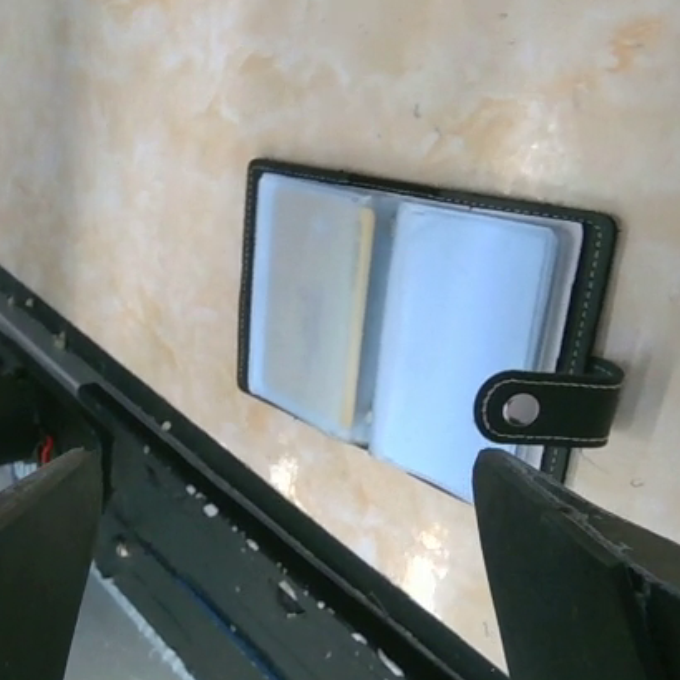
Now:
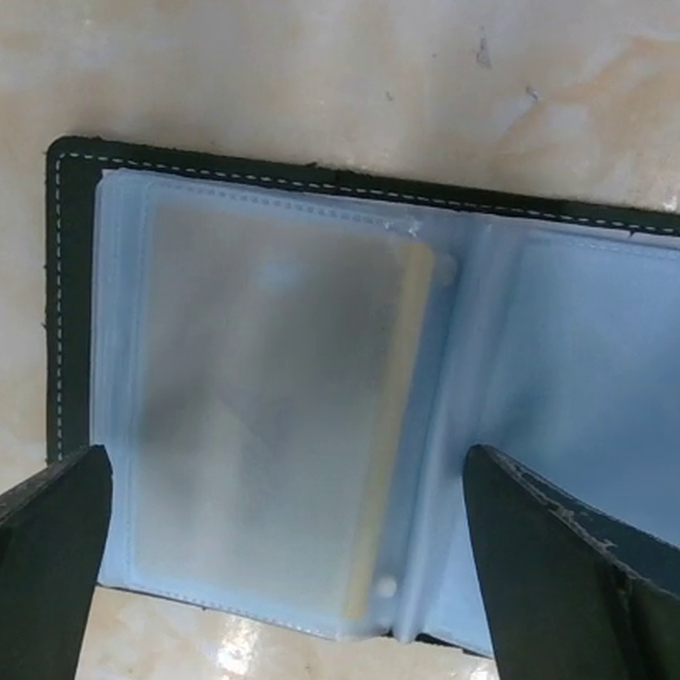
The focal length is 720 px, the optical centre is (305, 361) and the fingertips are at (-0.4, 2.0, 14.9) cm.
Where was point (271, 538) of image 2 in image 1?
[313, 374]
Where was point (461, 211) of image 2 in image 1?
[394, 193]
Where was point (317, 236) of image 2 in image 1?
[334, 206]
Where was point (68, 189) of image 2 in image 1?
[253, 184]
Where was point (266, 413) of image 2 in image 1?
[312, 300]
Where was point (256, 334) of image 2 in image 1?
[309, 256]
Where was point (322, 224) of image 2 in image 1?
[337, 200]
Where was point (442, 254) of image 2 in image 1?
[382, 216]
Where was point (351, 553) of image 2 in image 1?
[345, 389]
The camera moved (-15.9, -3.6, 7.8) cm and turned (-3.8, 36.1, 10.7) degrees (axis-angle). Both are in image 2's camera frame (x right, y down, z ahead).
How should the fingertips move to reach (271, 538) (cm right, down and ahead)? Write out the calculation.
Match in image 1: (313, 374)
Lens distortion: small
Without the rotation = (313, 374) rotated by (3.8, -36.1, -10.7) degrees = (-207, 370)
Shift in x = -207 - 271 = -478 px
Pixels from centre = -207 - 305 = -512 px
Depth = (focal length * move right - pixels from centre * move ahead) / shift = (720 * (-15.9) - (-512) * 7.8) / (-478) = (-11448 - (-3993.6)) / (-478) = -7454.4 / (-478) = 15.6 cm
Right of the camera = (x - centre x) * depth / focal length = (271 - 305) * 15.6 / 720 = -0.7 cm
Down from the camera = (y - centre y) * depth / focal length = (538 - 361) * 15.6 / 720 = 3.8 cm
From the fingertips = (right, down, depth) - fingertips = (-0.7, 3.8, 15.6) - (-0.4, 2.0, 14.9) = (-0.3, 1.8, 0.7) cm
Is that point where the fingertips would close? maybe
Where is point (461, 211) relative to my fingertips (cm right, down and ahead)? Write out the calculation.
Match in image 1: (394, 193)
Lens distortion: small
Without the rotation = (394, 193) rotated by (3.8, -36.1, -10.7) degrees = (-143, 143)
Shift in x = -143 - 461 = -604 px
Pixels from centre = -143 - 305 = -448 px
Depth = (focal length * move right - pixels from centre * move ahead) / shift = (720 * (-15.9) - (-448) * 7.8) / (-604) = (-11448 - (-3494.4)) / (-604) = -7953.6 / (-604) = 13.2 cm
Right of the camera = (x - centre x) * depth / focal length = (461 - 305) * 13.2 / 720 = 2.9 cm
Down from the camera = (y - centre y) * depth / focal length = (211 - 361) * 13.2 / 720 = -2.8 cm
From the fingertips = (right, down, depth) - fingertips = (2.9, -2.8, 13.2) - (-0.4, 2.0, 14.9) = (3.3, -4.8, -1.7) cm
Is that point where the fingertips would close? no
